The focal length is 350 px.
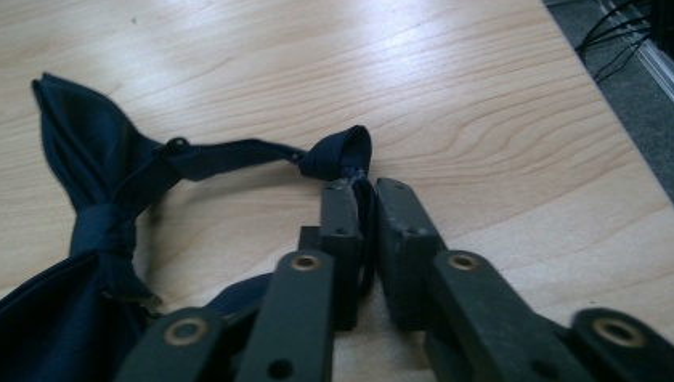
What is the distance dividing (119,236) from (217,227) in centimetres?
3.9

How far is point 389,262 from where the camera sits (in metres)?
0.079

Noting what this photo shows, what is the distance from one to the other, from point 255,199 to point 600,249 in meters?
0.112

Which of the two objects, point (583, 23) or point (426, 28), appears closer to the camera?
point (426, 28)

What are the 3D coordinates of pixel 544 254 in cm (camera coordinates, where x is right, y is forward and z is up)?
(6.1, 10.1, -1.8)

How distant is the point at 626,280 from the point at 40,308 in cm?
14.7

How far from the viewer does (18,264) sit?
0.462ft

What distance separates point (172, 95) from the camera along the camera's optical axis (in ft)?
0.580

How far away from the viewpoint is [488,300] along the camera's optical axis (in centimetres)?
5.9

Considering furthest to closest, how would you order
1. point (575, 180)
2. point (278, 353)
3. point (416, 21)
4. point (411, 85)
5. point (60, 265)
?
point (416, 21)
point (411, 85)
point (575, 180)
point (60, 265)
point (278, 353)

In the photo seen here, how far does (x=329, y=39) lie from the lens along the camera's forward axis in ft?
0.569

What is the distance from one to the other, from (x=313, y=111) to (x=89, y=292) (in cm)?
10.2

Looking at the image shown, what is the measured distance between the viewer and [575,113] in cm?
12.2

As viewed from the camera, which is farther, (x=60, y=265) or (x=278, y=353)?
(x=60, y=265)

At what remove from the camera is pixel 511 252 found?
10.3 centimetres

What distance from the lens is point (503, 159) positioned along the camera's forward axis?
119mm

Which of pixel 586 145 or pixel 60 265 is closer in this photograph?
pixel 60 265

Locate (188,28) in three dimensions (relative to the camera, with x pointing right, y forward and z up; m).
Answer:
(-0.089, 0.207, 0.098)

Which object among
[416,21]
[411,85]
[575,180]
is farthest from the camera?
[416,21]

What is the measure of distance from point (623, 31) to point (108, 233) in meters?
1.338

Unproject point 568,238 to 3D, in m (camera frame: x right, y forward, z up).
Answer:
(0.068, 0.102, -0.014)

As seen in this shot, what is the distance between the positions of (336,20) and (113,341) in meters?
0.167

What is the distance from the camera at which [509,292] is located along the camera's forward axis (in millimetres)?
60
